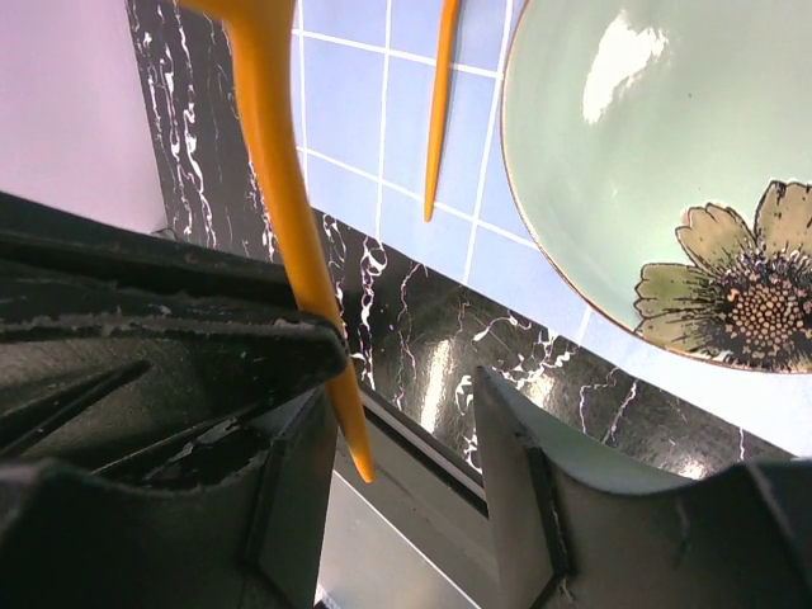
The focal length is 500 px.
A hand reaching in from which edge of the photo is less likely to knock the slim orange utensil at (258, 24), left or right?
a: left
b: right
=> b
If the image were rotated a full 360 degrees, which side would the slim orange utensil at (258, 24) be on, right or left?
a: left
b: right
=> a
